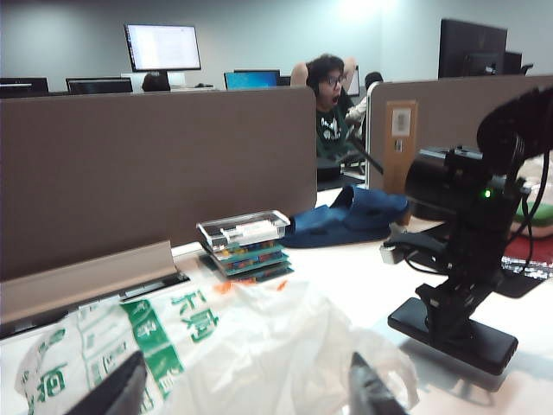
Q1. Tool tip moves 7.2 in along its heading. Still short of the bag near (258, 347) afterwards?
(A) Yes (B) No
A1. (B) No

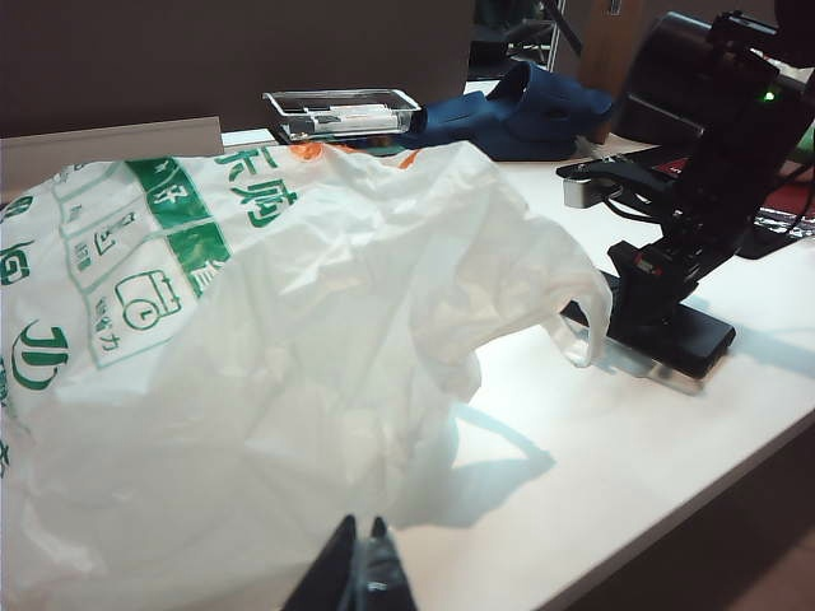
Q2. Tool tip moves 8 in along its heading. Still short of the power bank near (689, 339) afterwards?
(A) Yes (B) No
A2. (A) Yes

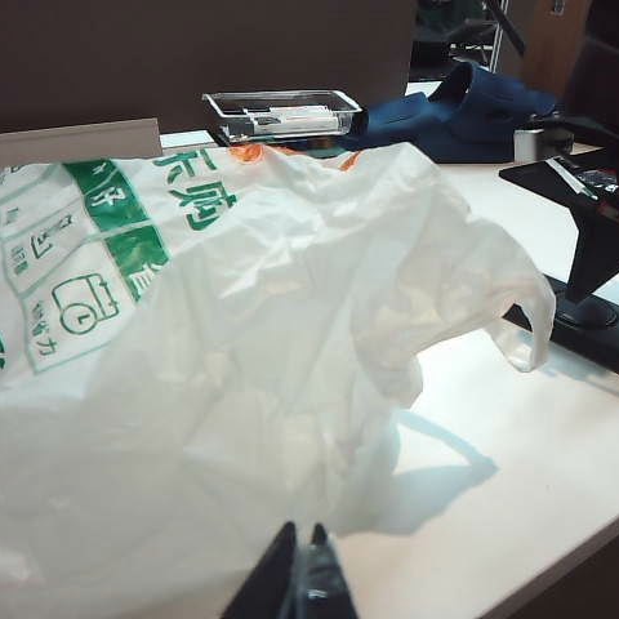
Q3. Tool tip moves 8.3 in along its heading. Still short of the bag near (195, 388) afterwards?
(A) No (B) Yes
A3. (A) No

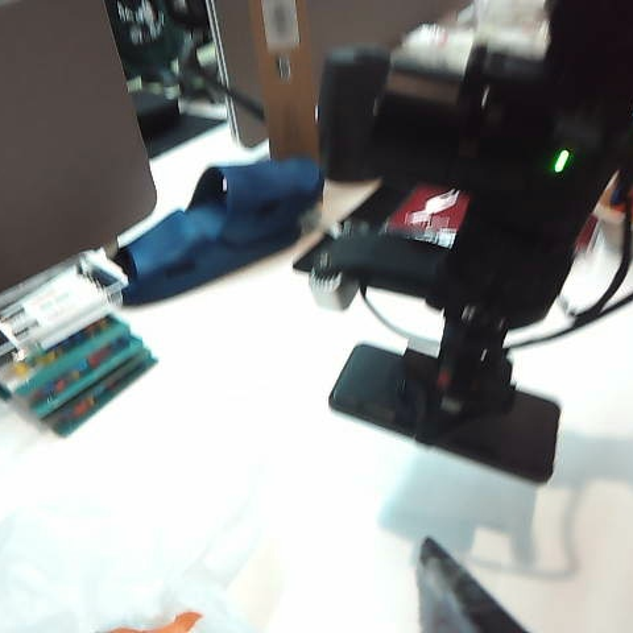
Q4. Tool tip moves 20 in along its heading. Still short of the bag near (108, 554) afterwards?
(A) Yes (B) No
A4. (B) No

